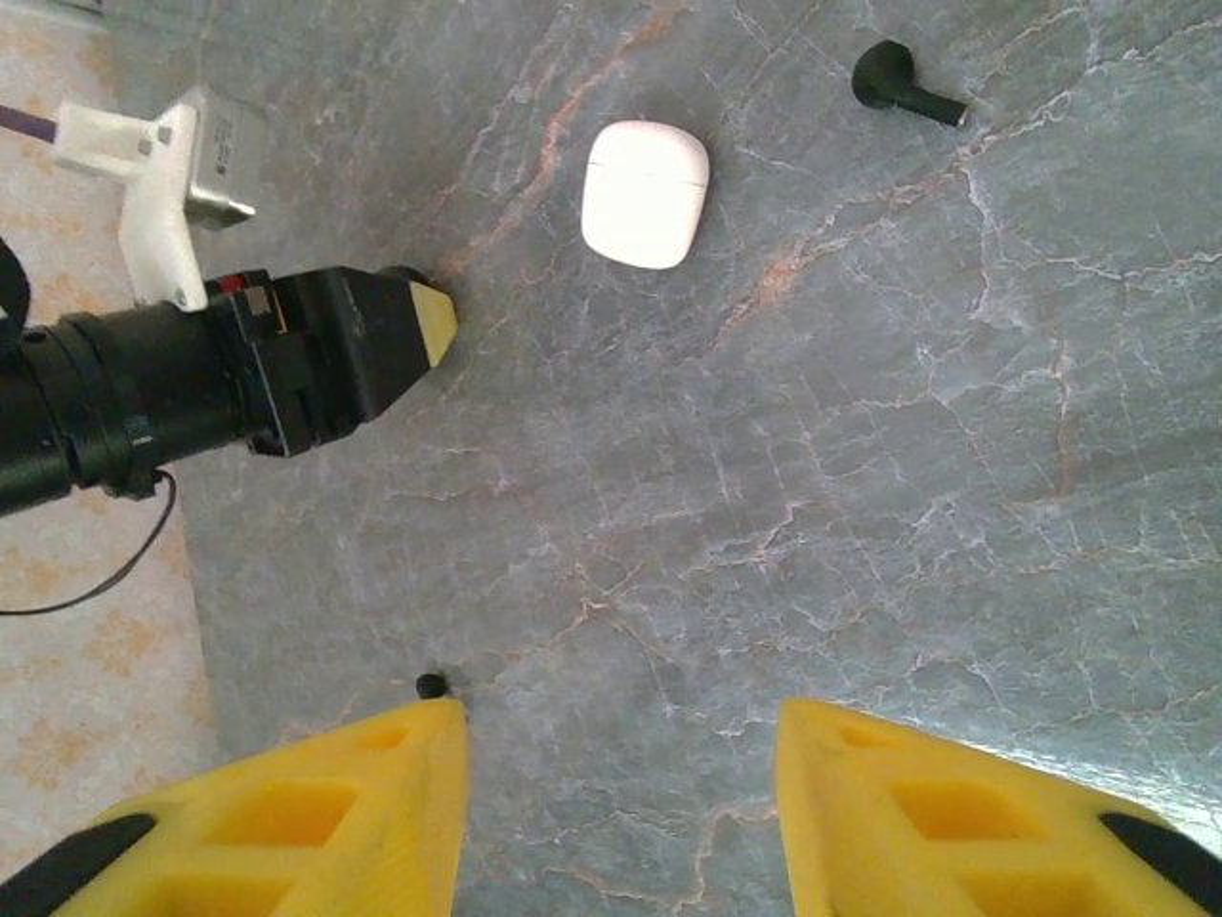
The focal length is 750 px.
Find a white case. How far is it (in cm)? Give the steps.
Position in the image: (646, 190)
Endpoints: (625, 264), (660, 123)
Apparent size = sqrt((660 - 625)**2 + (264 - 123)**2) = 145 px
Real size ~ 4.6 cm
Distance from the camera = focal length * real size / apparent size = 750 * 4.6 / 145 = 23.8 cm
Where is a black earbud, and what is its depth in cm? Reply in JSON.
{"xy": [904, 85], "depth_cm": 19.5}
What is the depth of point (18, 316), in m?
0.218
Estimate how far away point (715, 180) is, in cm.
24.4
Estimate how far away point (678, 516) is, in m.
0.273
